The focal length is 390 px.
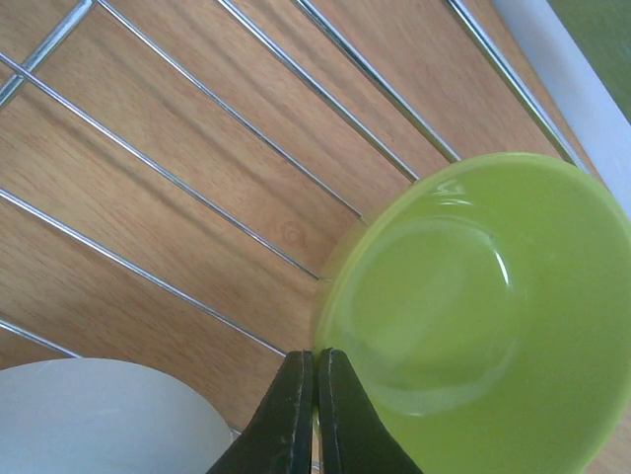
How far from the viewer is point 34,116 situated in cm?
12.7

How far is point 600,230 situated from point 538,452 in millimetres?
78

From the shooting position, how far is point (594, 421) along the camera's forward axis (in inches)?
5.06

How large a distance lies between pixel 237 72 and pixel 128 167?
57mm

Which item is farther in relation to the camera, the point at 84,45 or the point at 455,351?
the point at 455,351

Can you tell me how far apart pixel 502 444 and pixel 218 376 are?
4.29 inches

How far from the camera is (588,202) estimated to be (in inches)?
4.60

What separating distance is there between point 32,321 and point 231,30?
130 mm

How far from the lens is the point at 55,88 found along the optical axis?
0.130 m

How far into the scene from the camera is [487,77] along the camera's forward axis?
21.5 centimetres

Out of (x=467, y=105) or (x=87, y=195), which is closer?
(x=87, y=195)

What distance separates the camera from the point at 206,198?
0.152 metres

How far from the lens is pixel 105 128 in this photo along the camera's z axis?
0.136 meters

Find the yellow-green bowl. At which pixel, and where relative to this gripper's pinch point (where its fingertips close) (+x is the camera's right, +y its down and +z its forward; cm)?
(473, 316), offset (6.5, 0.0, 6.1)

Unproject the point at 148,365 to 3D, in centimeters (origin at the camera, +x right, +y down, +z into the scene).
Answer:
(-6.2, 5.0, 14.5)

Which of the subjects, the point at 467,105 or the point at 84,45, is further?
the point at 467,105

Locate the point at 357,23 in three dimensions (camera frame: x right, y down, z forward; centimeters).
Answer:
(2.1, -9.8, 17.9)

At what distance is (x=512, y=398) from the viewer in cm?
14.6

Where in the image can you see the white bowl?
(89, 420)
